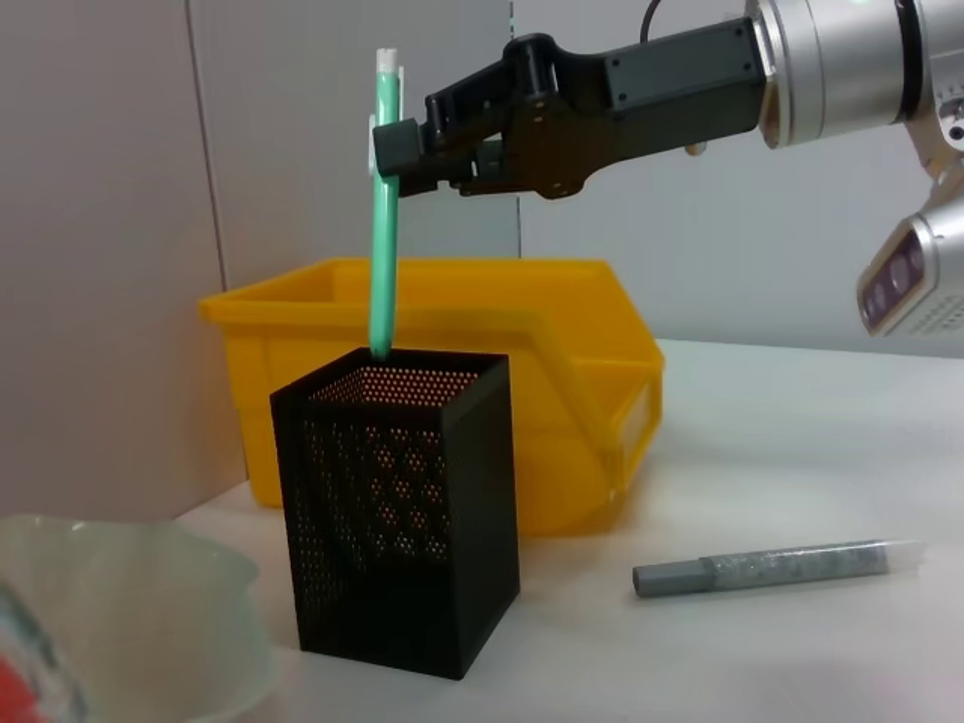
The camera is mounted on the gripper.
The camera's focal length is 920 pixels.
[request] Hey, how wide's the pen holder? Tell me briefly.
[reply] 10 cm, roughly.
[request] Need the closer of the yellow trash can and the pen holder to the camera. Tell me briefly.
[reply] That would be the pen holder.
